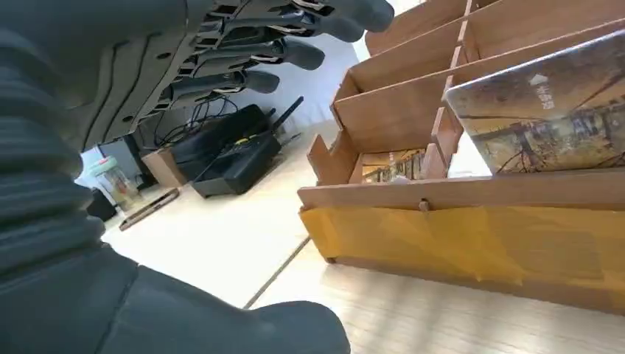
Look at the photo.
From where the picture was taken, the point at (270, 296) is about 0.249 metres away.
